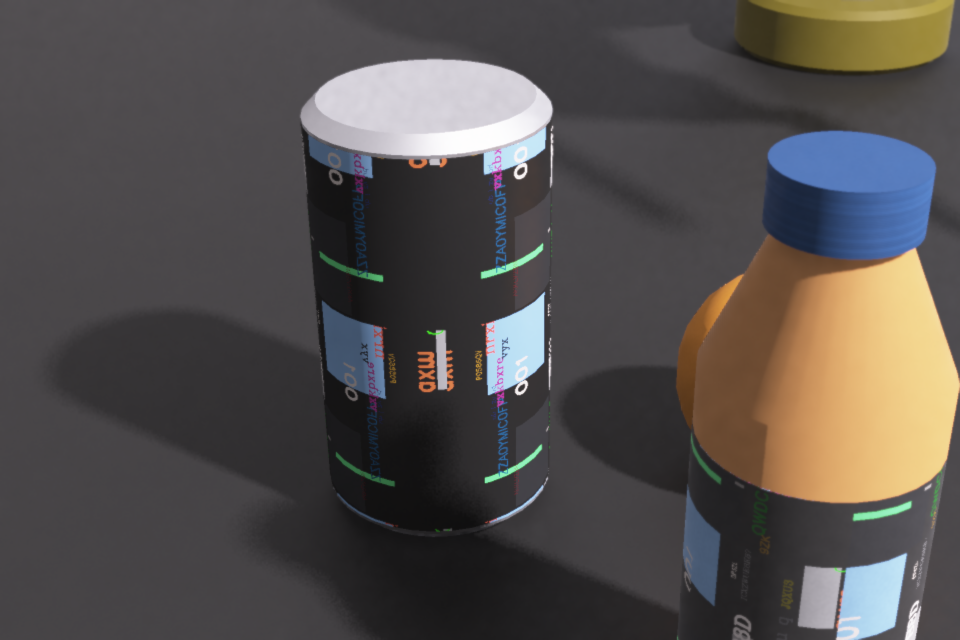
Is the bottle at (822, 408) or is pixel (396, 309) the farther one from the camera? Pixel (396, 309)
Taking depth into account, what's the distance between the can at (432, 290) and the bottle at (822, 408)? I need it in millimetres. Approximately 125 millimeters
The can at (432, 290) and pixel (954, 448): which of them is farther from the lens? Pixel (954, 448)
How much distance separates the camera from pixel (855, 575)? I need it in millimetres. Approximately 266 millimeters
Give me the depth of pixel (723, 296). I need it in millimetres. Approximately 395 millimeters
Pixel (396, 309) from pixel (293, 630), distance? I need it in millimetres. Approximately 88 millimeters
